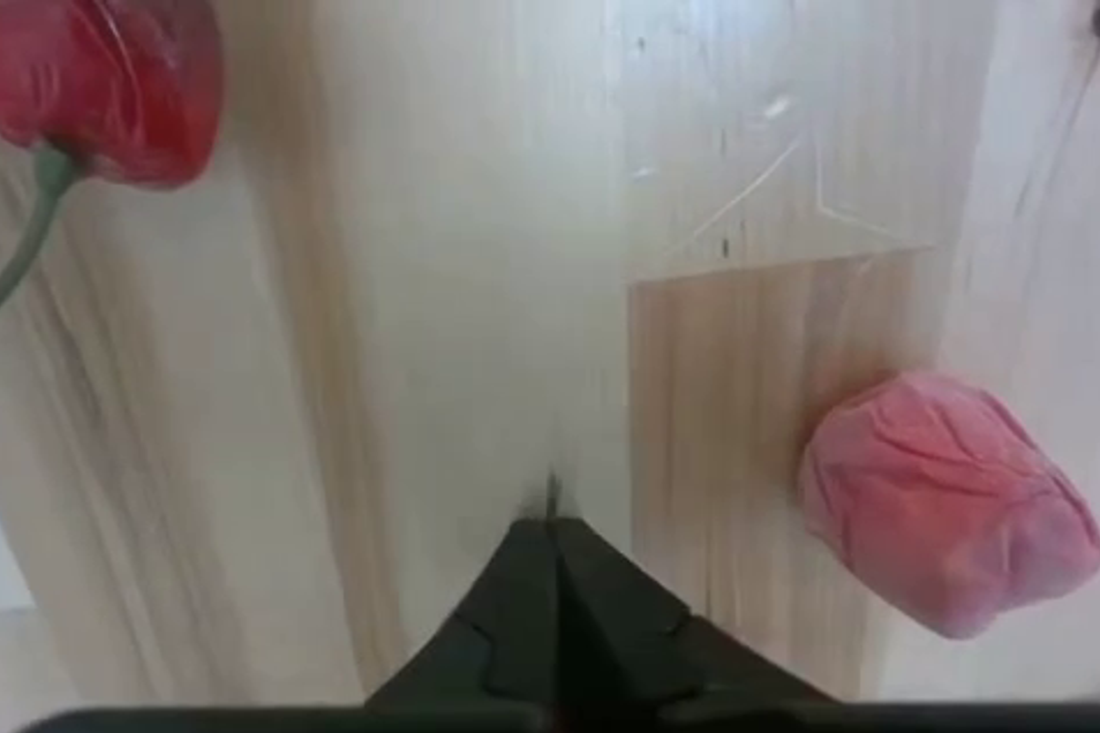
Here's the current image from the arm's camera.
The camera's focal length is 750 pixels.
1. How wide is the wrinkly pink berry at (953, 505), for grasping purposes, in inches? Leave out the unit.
1.2
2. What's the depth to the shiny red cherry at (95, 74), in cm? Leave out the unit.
5.8
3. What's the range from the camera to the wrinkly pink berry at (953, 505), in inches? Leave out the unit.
3.2
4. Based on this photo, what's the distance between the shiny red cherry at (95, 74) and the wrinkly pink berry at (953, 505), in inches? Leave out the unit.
3.7
